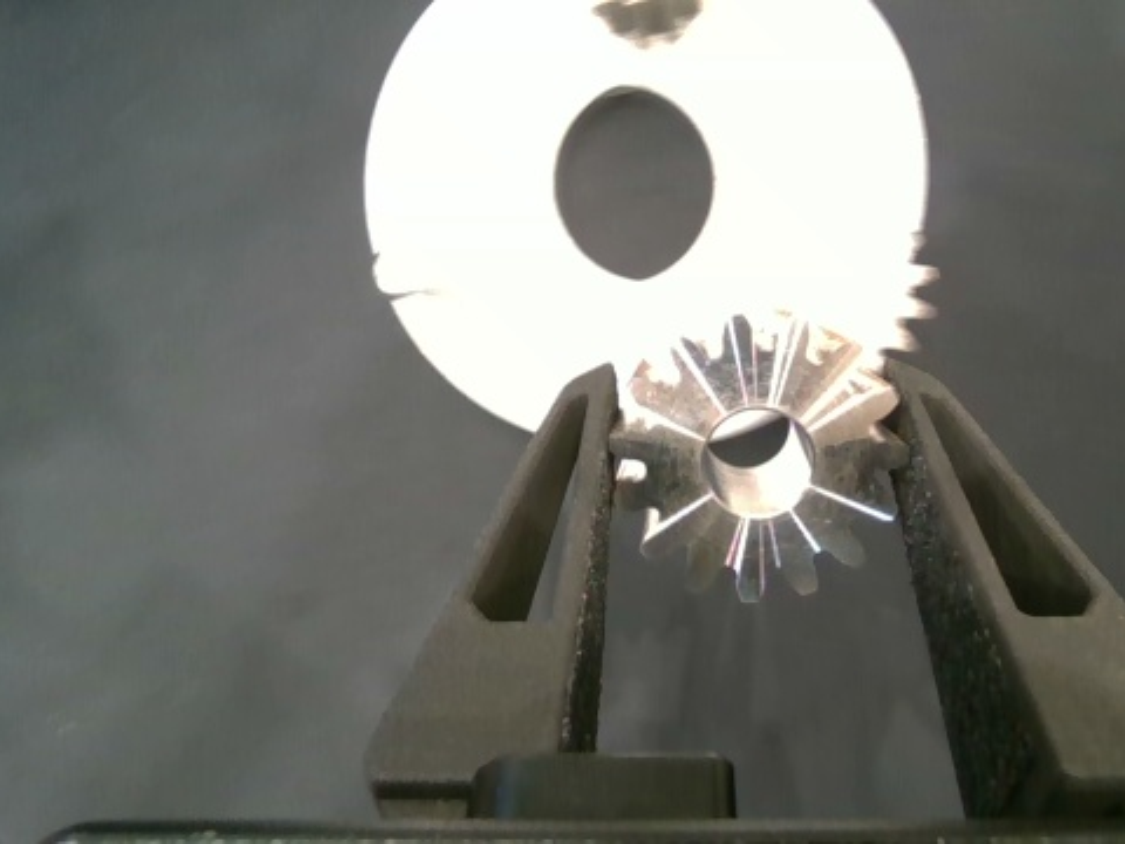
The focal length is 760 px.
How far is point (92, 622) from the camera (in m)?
0.23
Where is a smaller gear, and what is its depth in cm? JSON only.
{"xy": [725, 493], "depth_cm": 11.1}
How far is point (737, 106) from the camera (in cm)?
19.8
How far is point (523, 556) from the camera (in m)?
0.09
